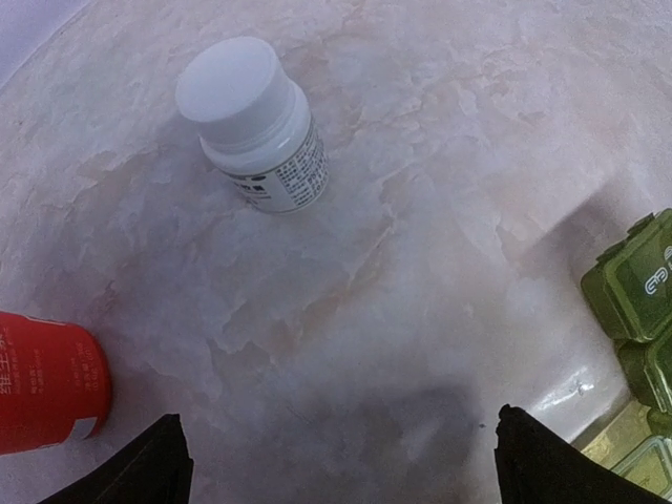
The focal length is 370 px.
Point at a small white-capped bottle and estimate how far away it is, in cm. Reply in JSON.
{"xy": [255, 124], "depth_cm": 8.5}
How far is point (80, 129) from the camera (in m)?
0.169
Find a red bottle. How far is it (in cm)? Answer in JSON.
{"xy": [43, 383], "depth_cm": 9.1}
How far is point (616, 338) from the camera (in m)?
0.095
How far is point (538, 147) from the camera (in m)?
0.126
